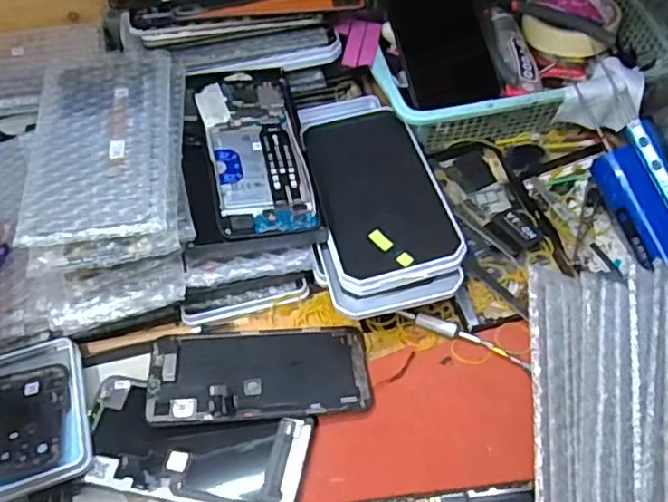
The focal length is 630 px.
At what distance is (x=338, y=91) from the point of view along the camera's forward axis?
0.61 meters

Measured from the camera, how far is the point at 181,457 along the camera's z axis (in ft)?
1.41

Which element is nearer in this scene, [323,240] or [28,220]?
[28,220]

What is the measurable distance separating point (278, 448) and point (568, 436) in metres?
0.19

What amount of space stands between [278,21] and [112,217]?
9.15 inches

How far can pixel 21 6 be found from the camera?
54.8 centimetres

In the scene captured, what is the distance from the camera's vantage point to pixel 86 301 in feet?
1.44

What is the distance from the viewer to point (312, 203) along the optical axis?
47.9cm

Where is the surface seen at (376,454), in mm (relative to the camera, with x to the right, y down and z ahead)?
(29, 138, 432)

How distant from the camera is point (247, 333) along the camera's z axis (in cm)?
48.3

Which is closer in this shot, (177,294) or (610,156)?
(177,294)

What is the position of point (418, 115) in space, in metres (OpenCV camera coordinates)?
(0.070, -0.111, 0.517)

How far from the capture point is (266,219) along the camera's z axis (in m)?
0.47

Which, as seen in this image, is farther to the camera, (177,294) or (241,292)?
(241,292)

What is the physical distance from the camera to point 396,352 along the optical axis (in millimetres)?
477

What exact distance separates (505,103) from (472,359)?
0.691 feet

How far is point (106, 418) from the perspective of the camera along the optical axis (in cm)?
44.6

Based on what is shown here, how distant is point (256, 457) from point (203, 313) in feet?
0.40

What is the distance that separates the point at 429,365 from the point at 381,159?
0.562 feet

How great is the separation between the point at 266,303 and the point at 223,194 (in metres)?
0.09

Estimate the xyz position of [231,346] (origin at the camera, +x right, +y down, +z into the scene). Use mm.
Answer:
(-75, 71, 474)

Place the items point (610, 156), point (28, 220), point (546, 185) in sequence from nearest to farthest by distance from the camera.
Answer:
point (28, 220) → point (610, 156) → point (546, 185)

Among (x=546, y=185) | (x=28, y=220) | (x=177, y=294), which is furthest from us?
(x=546, y=185)
